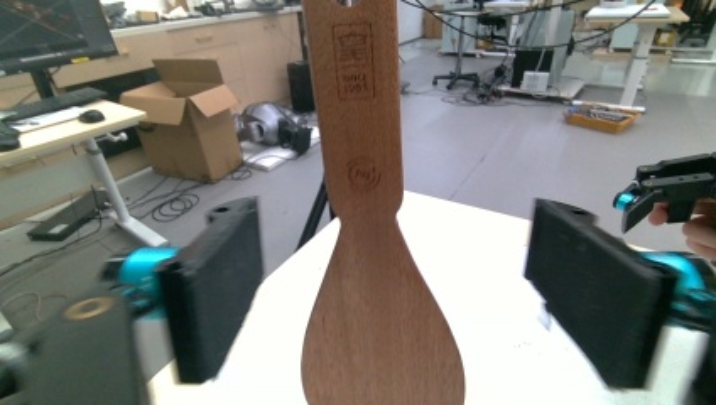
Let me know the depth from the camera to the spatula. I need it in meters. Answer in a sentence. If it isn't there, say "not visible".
Along the camera's viewing axis, the spatula is 0.12 m out.
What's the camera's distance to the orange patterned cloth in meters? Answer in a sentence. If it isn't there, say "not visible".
not visible
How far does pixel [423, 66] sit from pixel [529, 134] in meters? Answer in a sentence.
Pixel [529, 134] and pixel [423, 66] are 2.61 m apart.
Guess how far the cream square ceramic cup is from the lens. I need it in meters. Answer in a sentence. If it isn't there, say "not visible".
not visible
